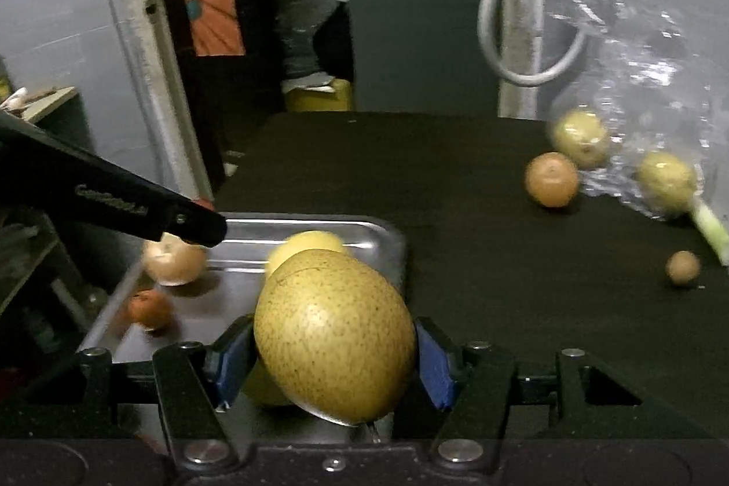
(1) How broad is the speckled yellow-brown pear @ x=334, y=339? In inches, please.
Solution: 2.0 in
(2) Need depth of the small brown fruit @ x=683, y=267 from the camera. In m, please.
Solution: 0.242 m
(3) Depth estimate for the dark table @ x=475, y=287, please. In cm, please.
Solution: 28.8 cm
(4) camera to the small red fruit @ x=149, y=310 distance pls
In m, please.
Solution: 0.271 m
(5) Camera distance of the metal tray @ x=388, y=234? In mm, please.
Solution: 317 mm
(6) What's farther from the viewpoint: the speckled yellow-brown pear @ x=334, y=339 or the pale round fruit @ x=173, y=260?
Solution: the pale round fruit
